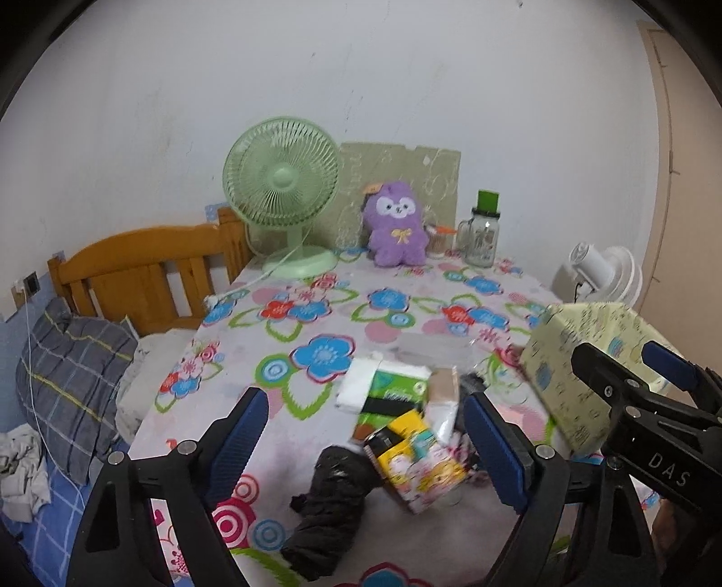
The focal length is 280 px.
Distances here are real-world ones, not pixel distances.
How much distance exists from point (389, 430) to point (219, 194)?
2.305 ft

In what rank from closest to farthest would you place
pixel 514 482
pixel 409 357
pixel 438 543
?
pixel 514 482 → pixel 438 543 → pixel 409 357

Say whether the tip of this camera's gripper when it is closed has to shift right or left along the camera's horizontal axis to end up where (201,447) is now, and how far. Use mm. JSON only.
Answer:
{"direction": "left", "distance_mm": 51}

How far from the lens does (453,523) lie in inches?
6.67

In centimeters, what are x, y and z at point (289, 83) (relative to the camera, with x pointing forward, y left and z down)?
(48.7, 18.6, -57.0)

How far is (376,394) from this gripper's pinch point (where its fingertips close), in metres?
0.123

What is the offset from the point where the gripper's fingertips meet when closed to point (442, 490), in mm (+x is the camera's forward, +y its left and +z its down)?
(43, -59, 97)

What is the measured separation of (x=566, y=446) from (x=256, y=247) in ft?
2.571

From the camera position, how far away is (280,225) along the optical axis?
0.489 m

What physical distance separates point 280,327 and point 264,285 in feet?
0.543

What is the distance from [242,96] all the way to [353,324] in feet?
2.090

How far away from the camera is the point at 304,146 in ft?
1.339

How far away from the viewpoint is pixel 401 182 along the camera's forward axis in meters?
0.641

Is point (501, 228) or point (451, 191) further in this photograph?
point (501, 228)

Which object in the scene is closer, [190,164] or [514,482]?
[514,482]

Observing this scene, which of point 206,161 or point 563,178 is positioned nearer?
point 206,161

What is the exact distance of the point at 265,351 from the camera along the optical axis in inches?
14.10

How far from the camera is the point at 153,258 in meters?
0.631

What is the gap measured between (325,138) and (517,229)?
63.1cm

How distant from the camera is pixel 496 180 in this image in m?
0.659

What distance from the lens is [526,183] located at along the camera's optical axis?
2.171 feet

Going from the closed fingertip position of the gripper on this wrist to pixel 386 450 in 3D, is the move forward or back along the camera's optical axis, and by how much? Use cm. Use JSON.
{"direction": "forward", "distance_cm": 6.2}

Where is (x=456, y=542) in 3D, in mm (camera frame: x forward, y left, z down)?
(154, -72, 177)

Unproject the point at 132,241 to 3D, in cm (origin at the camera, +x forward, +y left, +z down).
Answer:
(58.8, 68.9, -21.9)

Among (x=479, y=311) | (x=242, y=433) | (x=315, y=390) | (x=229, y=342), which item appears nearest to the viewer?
(x=242, y=433)

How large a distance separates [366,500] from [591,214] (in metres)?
1.102

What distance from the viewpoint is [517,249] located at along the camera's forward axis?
0.770 m
